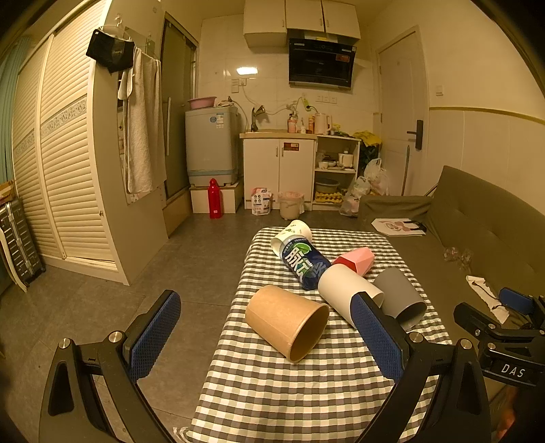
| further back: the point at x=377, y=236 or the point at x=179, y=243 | point at x=179, y=243 |
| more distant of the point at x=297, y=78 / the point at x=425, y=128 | point at x=297, y=78 |
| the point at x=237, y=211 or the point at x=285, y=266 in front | point at x=285, y=266 |
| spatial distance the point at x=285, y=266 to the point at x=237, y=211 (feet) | 5.8 |
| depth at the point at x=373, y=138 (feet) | 6.2 |
